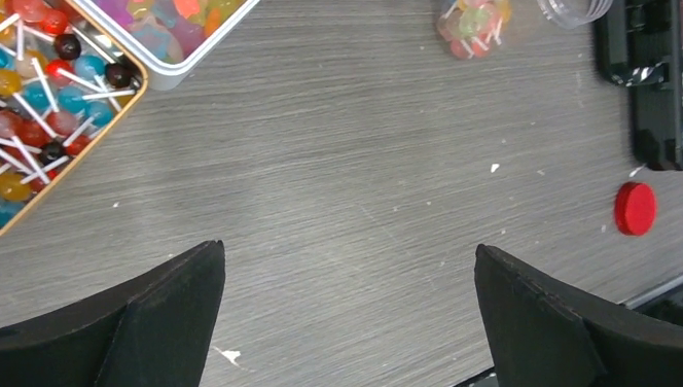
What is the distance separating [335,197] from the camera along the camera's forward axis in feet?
1.123

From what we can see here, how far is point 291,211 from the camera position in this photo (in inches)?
12.87

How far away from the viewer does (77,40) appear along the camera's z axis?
0.250 meters

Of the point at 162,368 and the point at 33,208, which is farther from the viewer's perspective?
the point at 33,208

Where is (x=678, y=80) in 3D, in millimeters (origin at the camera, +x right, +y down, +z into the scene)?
(358, -120, 456)

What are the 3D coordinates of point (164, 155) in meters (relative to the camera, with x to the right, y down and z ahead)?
(-0.113, -0.024, 0.287)

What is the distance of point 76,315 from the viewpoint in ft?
0.277

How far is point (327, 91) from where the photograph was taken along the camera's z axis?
0.336 m

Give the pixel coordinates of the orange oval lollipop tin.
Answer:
(74,161)

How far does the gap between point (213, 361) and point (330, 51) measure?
0.238 m

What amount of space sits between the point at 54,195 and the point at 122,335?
21.8cm

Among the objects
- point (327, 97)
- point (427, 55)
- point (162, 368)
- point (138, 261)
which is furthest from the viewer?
point (427, 55)

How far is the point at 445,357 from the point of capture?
39.9 cm

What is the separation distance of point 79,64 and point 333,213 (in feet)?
0.620

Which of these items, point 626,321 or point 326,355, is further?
point 326,355

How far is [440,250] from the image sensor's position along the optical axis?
390 millimetres

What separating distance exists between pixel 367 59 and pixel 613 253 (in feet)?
1.246

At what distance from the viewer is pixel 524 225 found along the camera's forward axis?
0.437 meters
